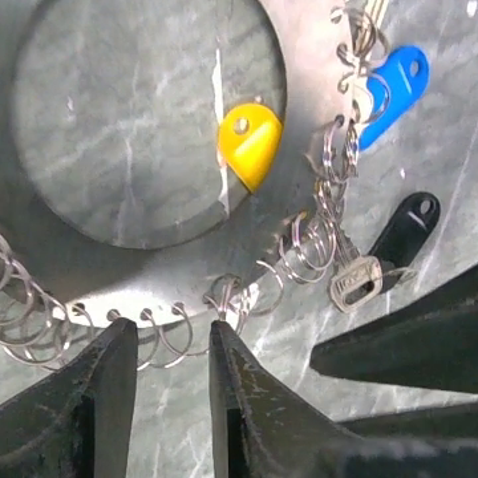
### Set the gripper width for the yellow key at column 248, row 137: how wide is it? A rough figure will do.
2 cm

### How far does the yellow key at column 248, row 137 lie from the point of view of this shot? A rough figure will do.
19 cm

